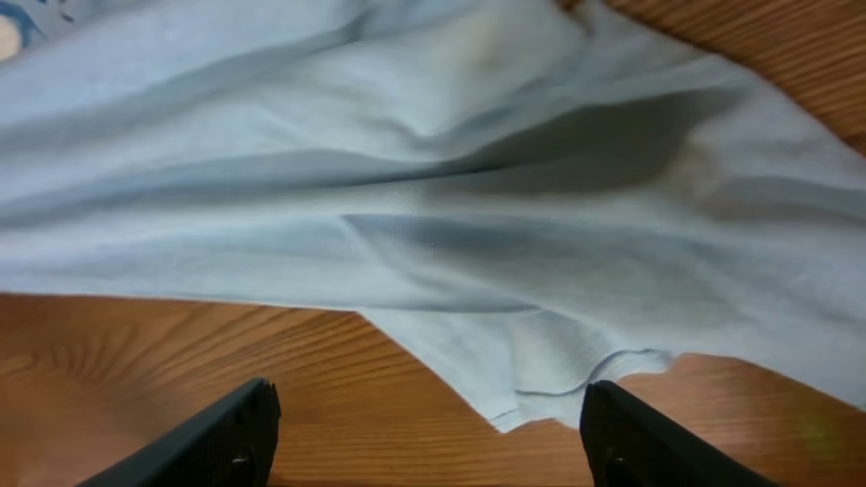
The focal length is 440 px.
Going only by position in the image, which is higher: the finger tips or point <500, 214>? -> Point <500, 214>.
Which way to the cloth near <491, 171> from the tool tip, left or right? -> Right.
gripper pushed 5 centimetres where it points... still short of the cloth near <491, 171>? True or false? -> True.
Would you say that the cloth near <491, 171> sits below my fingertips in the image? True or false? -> False.
